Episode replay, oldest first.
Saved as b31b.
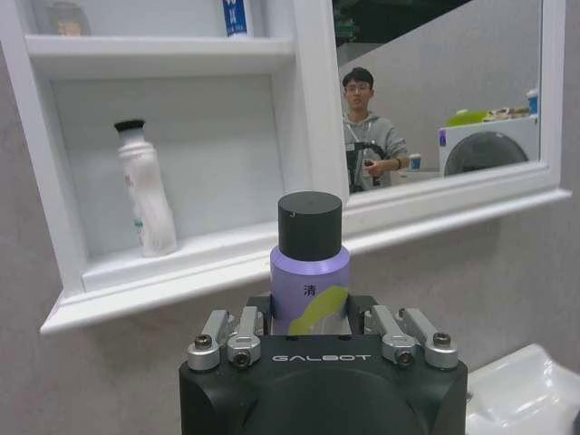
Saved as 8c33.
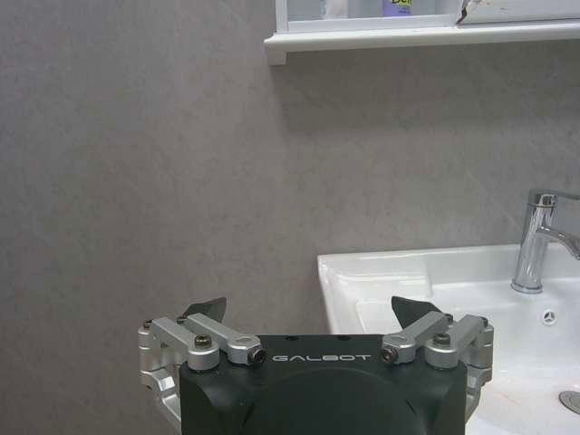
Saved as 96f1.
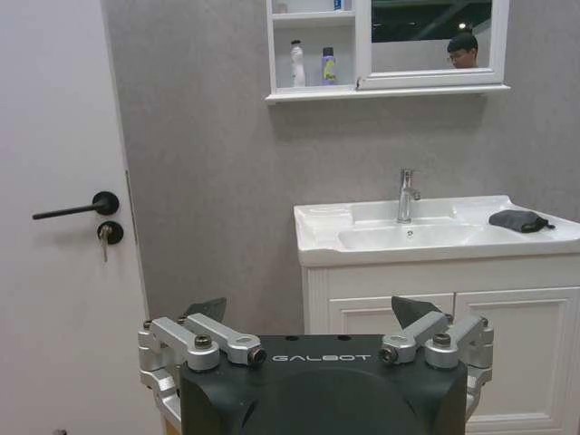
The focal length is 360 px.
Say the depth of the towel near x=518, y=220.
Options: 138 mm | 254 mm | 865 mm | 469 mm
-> 138 mm
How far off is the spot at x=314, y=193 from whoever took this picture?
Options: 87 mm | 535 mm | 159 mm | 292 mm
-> 159 mm
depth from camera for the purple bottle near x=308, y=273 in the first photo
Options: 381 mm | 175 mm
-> 175 mm
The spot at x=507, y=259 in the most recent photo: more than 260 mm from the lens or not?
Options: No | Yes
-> No
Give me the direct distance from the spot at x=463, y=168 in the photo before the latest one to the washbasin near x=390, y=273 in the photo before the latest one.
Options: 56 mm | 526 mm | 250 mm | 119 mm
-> 250 mm
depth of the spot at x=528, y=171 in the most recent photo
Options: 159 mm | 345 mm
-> 159 mm
